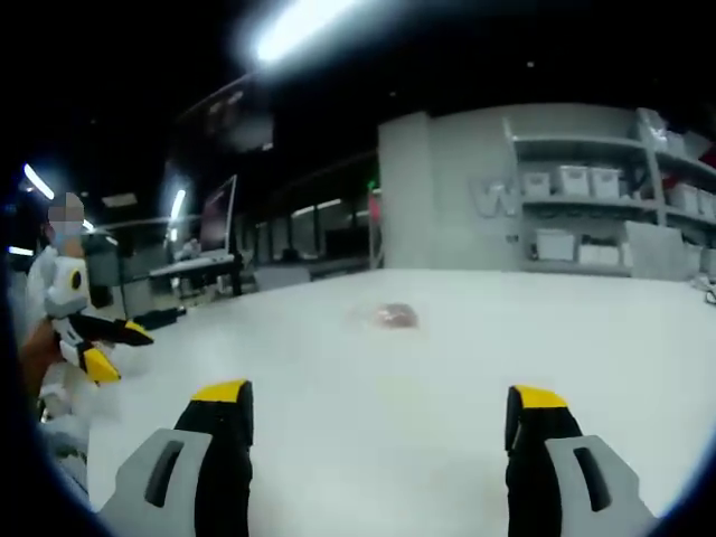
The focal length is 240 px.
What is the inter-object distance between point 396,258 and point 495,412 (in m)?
3.09

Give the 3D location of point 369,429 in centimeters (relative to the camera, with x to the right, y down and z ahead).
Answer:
(-0.2, 11.3, 15.0)

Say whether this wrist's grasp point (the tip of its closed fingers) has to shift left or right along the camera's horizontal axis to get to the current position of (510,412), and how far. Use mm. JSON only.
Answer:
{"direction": "right", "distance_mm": 51}

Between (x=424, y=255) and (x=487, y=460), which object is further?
(x=424, y=255)

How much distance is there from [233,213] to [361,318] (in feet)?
1.64

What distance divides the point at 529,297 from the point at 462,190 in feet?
9.07

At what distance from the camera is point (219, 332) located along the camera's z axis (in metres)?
0.35

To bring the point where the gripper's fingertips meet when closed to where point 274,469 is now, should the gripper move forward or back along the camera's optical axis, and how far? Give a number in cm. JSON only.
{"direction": "back", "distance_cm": 2.4}

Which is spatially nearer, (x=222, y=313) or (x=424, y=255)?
(x=222, y=313)

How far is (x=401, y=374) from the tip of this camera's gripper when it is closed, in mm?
113

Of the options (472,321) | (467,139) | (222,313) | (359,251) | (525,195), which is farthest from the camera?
(359,251)

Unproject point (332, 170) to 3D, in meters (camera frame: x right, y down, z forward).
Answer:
(-0.676, -1.803, 3.720)

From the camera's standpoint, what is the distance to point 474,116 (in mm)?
2526

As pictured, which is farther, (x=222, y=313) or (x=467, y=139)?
(x=467, y=139)

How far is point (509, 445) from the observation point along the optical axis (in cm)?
6.4

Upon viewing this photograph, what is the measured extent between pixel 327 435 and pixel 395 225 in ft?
10.32

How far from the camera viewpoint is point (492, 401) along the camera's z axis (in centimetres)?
16.3

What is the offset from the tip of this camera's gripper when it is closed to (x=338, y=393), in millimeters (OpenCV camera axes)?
(-43, 52, 72)

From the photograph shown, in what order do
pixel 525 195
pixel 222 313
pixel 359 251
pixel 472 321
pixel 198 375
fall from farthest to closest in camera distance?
pixel 359 251 > pixel 525 195 > pixel 222 313 > pixel 472 321 > pixel 198 375

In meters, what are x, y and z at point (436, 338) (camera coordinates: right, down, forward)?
(0.090, 0.086, 0.316)

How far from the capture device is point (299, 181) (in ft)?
13.28

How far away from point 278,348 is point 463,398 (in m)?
0.25

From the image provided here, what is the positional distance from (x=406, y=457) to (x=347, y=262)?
2.80 m

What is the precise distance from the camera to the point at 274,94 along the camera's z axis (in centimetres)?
50.7

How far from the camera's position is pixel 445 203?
9.781ft

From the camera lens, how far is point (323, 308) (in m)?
0.53

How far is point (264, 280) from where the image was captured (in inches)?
106.85
